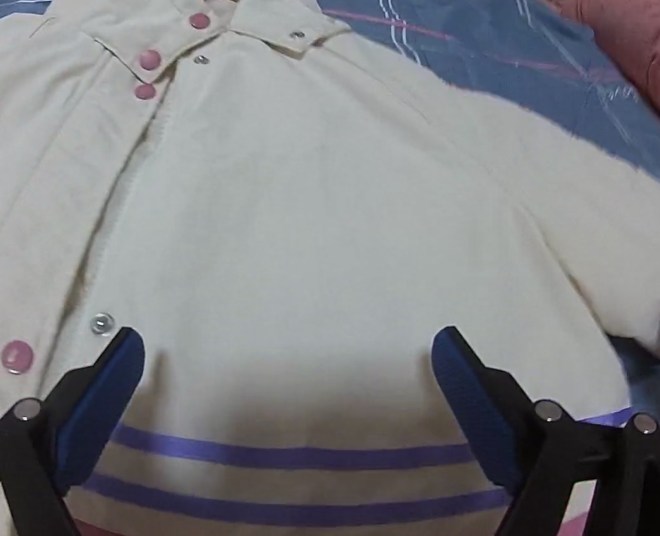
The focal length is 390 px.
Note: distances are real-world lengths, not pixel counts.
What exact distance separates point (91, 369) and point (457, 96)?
27.8 centimetres

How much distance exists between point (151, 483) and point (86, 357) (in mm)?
55

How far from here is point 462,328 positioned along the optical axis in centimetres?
14.9

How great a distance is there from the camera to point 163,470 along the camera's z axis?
10.7 cm

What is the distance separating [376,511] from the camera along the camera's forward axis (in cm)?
10.9

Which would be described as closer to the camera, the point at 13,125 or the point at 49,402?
the point at 49,402

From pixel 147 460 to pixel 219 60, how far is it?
231 mm

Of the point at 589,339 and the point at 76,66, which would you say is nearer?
the point at 589,339

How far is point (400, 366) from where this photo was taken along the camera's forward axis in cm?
13.9

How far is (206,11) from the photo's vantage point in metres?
0.23

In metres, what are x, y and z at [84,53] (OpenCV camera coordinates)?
(-0.166, -0.144, 0.195)

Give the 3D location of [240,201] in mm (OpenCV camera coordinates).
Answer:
(-40, -30, 171)

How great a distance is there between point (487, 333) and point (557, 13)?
2.390 ft

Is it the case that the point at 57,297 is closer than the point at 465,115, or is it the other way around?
the point at 57,297

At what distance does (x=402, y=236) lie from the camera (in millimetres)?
170

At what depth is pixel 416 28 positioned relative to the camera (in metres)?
0.38

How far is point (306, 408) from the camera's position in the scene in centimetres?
12.7

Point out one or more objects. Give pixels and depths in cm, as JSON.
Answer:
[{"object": "jacket", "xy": [261, 202], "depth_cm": 17.2}]
